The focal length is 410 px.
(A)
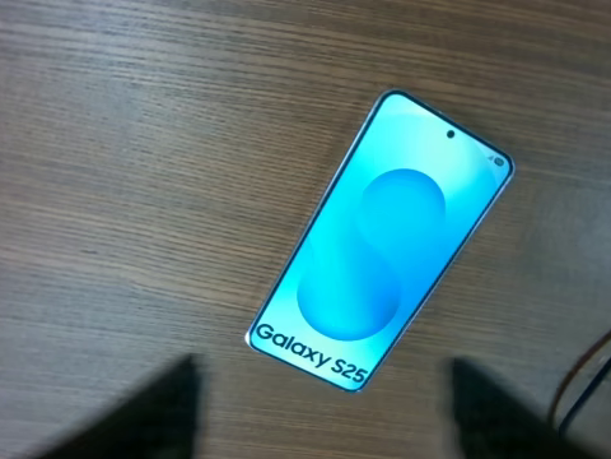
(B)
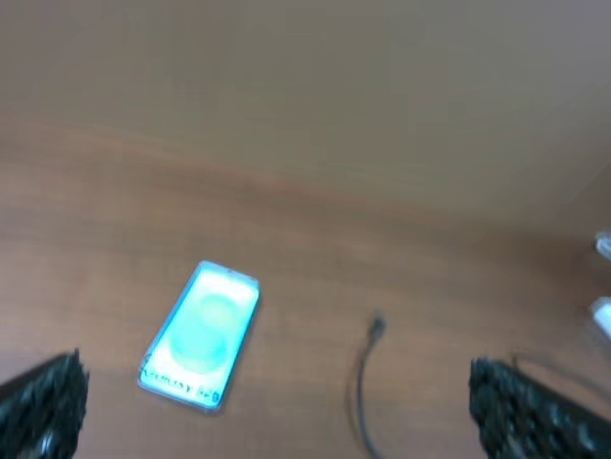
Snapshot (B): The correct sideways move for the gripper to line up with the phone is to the left.
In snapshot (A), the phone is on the right.
